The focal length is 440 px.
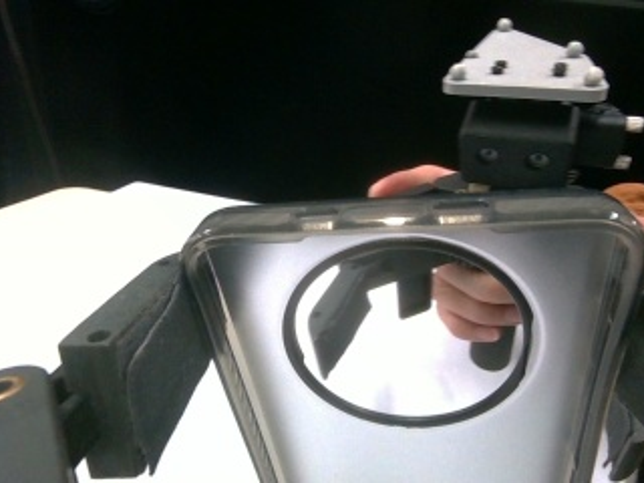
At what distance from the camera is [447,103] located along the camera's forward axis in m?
1.070

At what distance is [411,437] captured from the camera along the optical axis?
0.297ft

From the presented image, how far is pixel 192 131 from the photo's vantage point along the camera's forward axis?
4.308 ft

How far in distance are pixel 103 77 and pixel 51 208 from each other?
97.7cm

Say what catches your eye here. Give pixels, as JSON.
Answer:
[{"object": "phone case", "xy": [411, 333]}]

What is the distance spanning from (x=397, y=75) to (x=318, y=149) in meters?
0.289

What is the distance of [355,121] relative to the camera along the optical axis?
1.157 m

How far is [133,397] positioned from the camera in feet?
0.223

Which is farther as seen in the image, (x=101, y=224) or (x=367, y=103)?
(x=367, y=103)

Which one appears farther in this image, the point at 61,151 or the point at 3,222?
the point at 61,151

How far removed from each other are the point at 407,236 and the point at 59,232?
44.4cm

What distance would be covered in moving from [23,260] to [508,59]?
39.7 cm

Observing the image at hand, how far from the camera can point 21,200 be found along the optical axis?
51.86 inches

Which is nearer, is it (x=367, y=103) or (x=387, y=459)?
(x=387, y=459)

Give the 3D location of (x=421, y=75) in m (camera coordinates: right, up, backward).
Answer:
(0.249, 0.412, -1.064)

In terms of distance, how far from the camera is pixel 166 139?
1.346 metres

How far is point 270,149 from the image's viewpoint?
1.262 meters

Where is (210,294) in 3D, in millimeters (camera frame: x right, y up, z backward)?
(-20, -10, -82)
